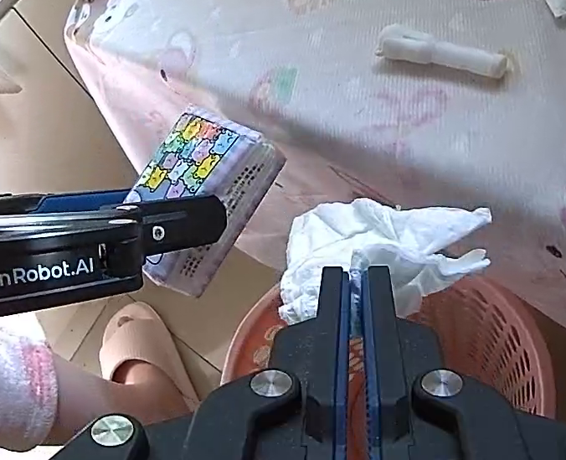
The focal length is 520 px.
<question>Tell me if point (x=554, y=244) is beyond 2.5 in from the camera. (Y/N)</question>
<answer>Y</answer>
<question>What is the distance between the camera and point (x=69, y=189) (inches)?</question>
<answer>24.4 in</answer>
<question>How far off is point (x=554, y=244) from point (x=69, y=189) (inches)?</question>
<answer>23.4 in</answer>
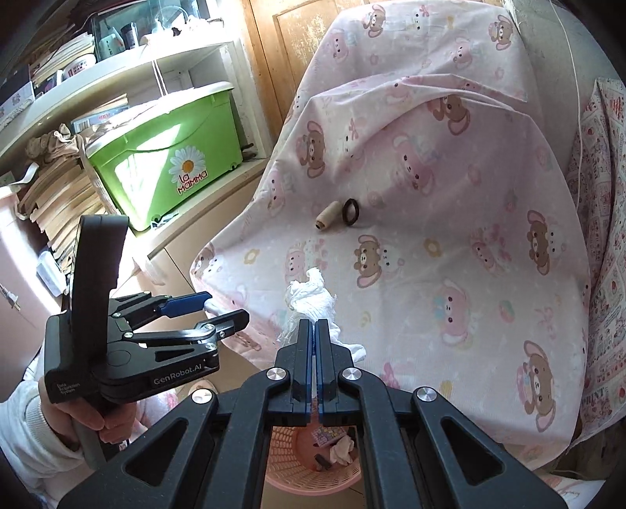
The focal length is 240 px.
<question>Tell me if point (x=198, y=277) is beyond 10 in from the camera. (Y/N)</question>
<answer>Y</answer>
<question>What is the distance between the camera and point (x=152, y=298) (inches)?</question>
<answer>7.6 in</answer>
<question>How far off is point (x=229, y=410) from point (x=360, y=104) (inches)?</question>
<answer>13.2 in</answer>
